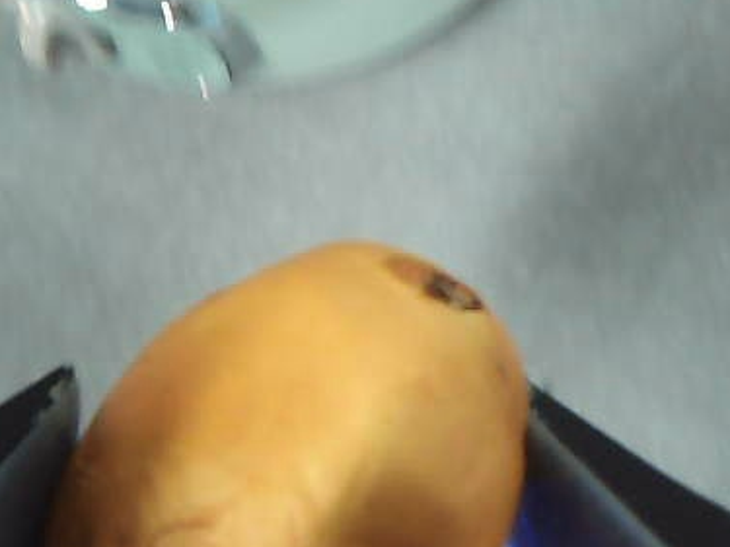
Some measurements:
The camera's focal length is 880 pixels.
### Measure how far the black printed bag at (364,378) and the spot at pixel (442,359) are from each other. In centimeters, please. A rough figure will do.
not in frame

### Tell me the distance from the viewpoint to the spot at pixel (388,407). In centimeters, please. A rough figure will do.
10 cm

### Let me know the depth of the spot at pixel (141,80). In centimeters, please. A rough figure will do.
37 cm

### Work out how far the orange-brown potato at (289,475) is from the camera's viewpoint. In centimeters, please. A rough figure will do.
9 cm

